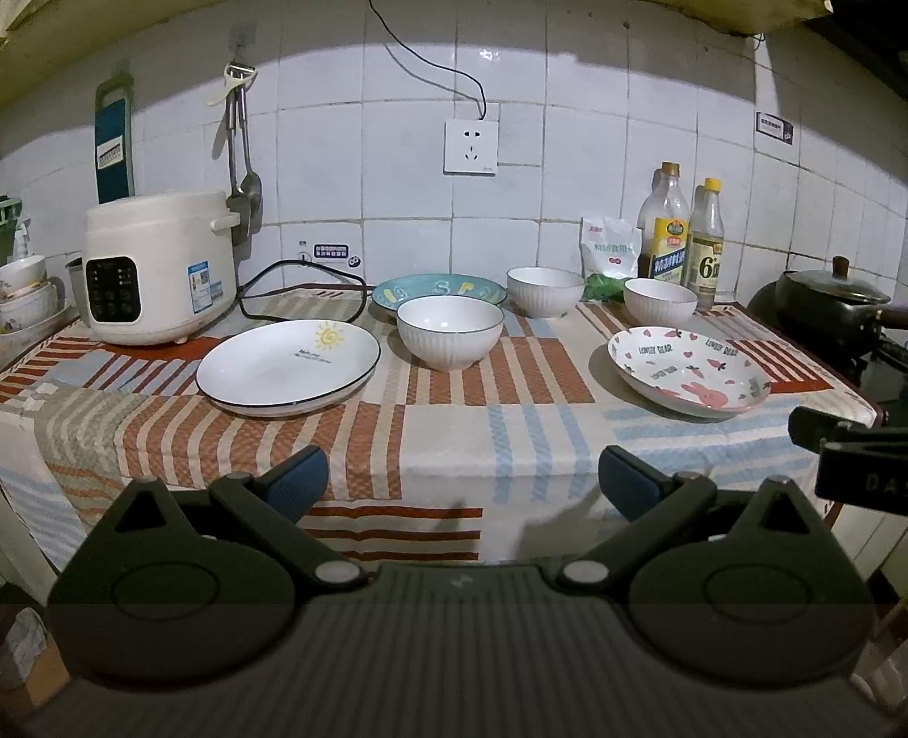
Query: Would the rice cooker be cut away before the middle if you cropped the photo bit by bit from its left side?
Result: yes
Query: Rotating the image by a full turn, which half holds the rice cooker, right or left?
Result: left
